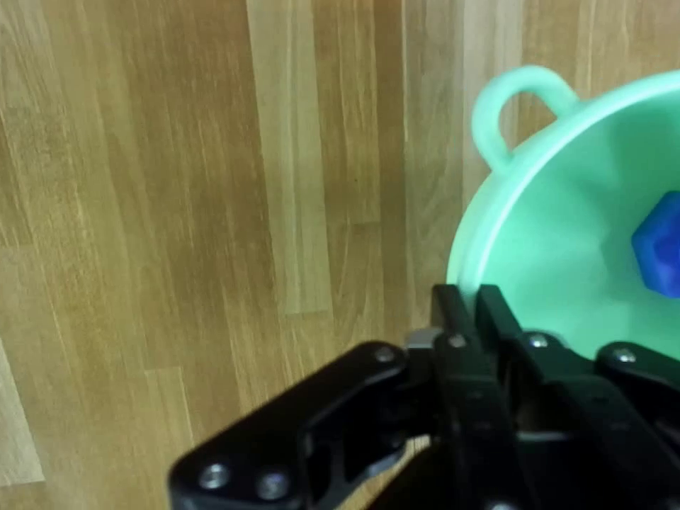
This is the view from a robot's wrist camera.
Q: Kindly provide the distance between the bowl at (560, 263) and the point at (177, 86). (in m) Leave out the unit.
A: 0.180
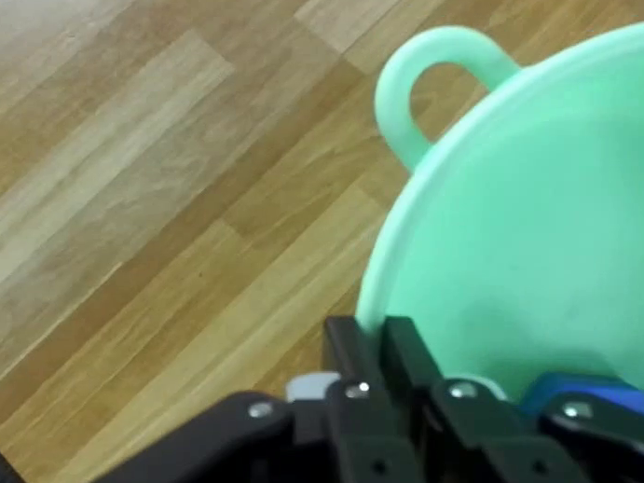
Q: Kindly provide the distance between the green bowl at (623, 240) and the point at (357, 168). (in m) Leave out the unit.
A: 0.102
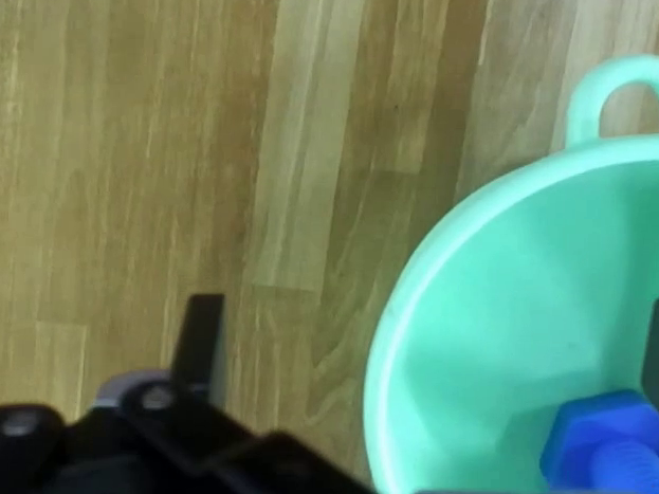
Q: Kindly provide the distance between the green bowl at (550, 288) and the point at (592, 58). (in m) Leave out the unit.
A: 0.079
